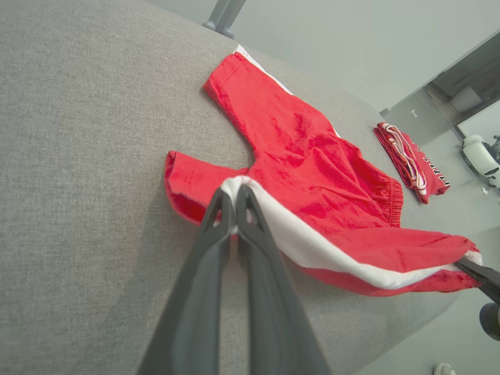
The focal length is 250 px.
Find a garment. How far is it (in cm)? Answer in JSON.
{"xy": [424, 178], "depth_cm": 49.3}
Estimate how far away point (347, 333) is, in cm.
25.5
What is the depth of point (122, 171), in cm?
19.5
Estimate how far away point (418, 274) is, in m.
0.195
